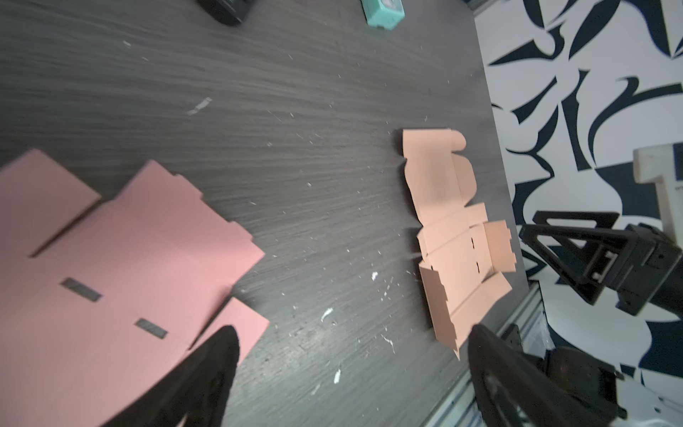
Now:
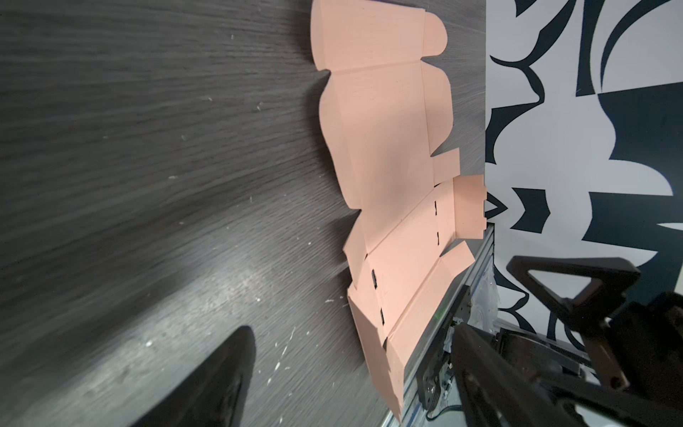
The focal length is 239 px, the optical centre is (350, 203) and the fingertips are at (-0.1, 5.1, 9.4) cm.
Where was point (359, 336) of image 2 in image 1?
[427, 298]
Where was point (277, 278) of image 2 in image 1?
[384, 246]
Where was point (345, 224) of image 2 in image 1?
[415, 230]
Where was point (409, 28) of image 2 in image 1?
[444, 138]
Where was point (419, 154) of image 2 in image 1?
[454, 203]
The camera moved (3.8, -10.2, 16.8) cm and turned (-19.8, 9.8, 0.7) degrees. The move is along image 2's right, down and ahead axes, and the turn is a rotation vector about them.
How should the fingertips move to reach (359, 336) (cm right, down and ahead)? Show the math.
Same point in image 1: (427, 298)
Lens distortion: small
Without the rotation = (427, 298) rotated by (19.8, -9.8, -0.7) degrees = (380, 208)
Parallax in y = 208 - 336 = -128 px
Pixels from centre = 208 - 203 = 5 px
Depth = (focal length * move down - pixels from centre * move ahead) / parallax = (239 * (-10.2) - 5 * 16.8) / (-128) = (-2437.8 - 84) / (-128) = -2521.8 / (-128) = 19.7 cm
Right of the camera: about 0.8 cm
Down from the camera: about 10.2 cm
From the fingertips = (right, down, depth) - fingertips = (0.8, 10.2, 19.7) - (-0.1, 5.1, 9.4) = (0.9, 5.1, 10.3) cm
If I closed now, would that point be between the fingertips? no
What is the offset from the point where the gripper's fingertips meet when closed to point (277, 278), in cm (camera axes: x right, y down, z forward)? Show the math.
Same point in image 1: (384, 246)
Lens distortion: small
Without the rotation = (384, 246) rotated by (19.8, -9.8, -0.7) degrees = (342, 162)
Parallax in y = 162 - 278 = -116 px
Pixels from centre = 162 - 203 = -41 px
Depth = (focal length * move down - pixels from centre * move ahead) / parallax = (239 * (-10.2) - (-41) * 16.8) / (-116) = (-2437.8 - (-688.8)) / (-116) = -1749 / (-116) = 15.1 cm
Right of the camera: about -4.6 cm
Down from the camera: about 4.4 cm
From the fingertips = (right, down, depth) - fingertips = (-4.6, 4.4, 15.1) - (-0.1, 5.1, 9.4) = (-4.5, -0.7, 5.7) cm
If I closed now, would that point be between the fingertips? no
